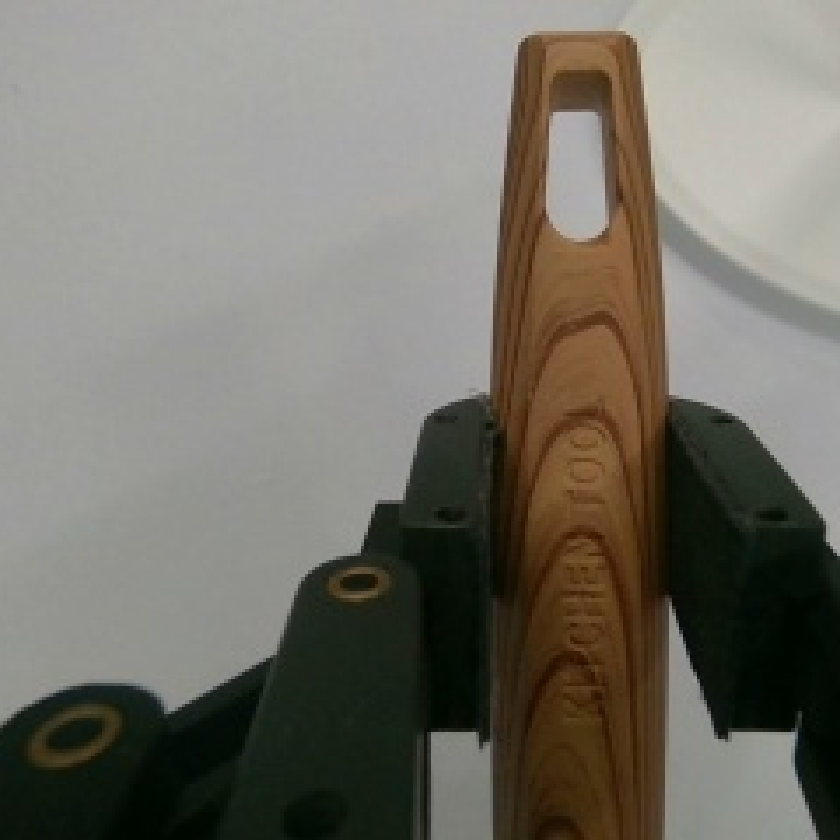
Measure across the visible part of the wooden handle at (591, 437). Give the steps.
Actual span ≈ 2.0 cm
Endpoints: (505, 437), (659, 437)
Apparent span = 659 − 505 = 154 px
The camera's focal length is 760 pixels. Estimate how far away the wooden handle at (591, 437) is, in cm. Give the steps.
Distance = focal length × actual span / apparent span = 760 × 2.0 / 154 = 9.9 cm
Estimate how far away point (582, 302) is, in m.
0.096
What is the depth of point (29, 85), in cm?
27.8
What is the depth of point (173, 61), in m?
0.287
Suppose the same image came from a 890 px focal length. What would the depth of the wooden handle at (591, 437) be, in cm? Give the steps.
Distance = focal length × actual span / apparent span = 890 × 2.0 / 154 = 11.6 cm
